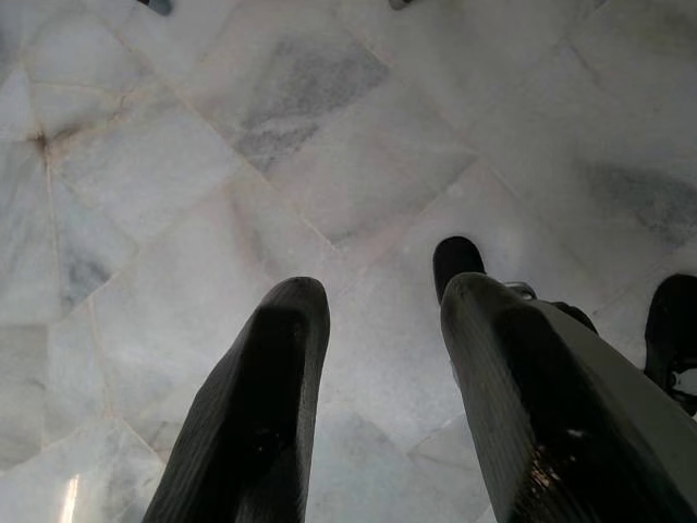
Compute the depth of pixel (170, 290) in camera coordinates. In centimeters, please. 72.6 centimeters
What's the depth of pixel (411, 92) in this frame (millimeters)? 651 millimeters
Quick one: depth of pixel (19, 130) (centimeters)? 76.9 centimeters
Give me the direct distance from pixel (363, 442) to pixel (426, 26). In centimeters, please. 62.9 centimeters
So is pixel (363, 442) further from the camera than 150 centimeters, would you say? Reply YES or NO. NO
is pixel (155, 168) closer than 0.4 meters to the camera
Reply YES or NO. NO
